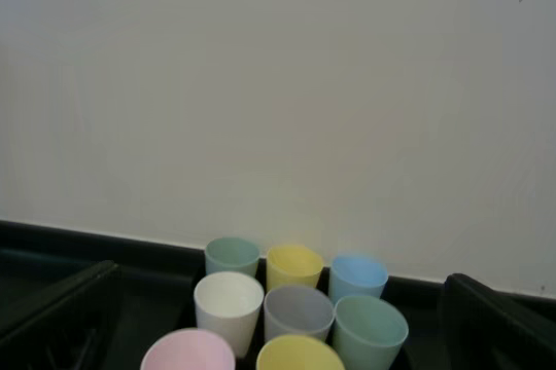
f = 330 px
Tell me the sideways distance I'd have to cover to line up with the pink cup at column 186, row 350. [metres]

0.082m to the left

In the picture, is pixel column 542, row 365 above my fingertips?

No

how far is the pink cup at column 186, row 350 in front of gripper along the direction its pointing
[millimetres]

Approximately 133mm

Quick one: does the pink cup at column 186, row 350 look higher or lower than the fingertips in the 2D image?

Lower

